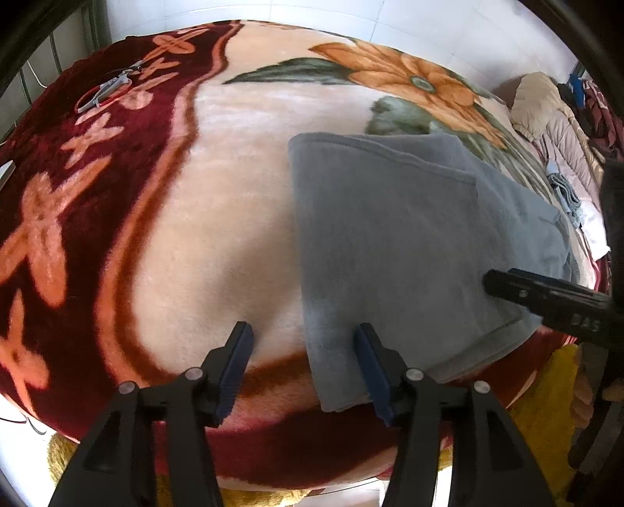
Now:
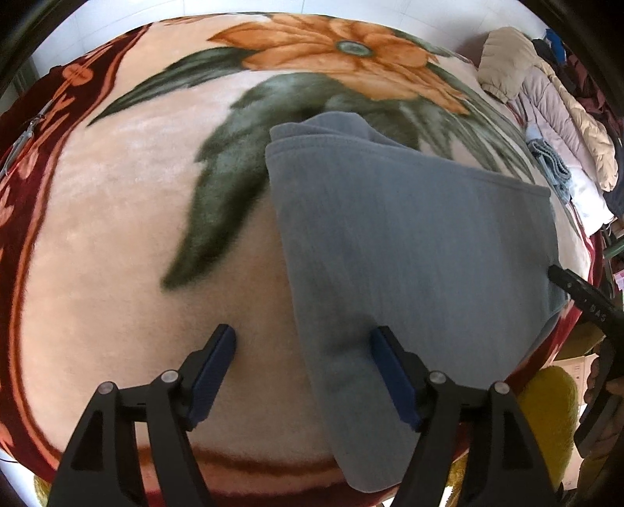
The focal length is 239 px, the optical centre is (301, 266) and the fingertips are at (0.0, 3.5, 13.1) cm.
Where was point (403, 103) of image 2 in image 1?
[469, 135]
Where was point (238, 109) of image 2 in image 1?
[377, 113]
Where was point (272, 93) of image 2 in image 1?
[393, 109]
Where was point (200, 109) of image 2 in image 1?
[348, 104]
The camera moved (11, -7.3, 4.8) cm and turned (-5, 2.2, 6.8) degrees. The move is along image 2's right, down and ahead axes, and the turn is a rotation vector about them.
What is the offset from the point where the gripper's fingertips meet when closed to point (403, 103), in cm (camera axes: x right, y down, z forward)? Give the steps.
Match in image 1: (469, 135)
Lens distortion: too large to triangulate
Depth by eye ≈ 20.5 cm
Right of the camera ≈ 11.4 cm
Down from the camera ≈ -18.4 cm
From the fingertips = (right, down, depth) − fingertips = (11.4, -18.4, 20.5) − (0.0, 3.5, 13.1) = (11.4, -21.9, 7.4) cm
Would closing now pinch that exact spot? no
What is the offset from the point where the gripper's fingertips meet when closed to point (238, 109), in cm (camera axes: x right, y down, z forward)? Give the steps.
Match in image 1: (377, 113)
Lens distortion: too large to triangulate
Depth by eye ≈ 16.7 cm
Right of the camera ≈ -5.4 cm
Down from the camera ≈ -13.5 cm
From the fingertips = (right, down, depth) − fingertips = (-5.4, -13.5, 16.7) − (0.0, 3.5, 13.1) = (-5.4, -17.0, 3.6) cm
Would closing now pinch that exact spot? no
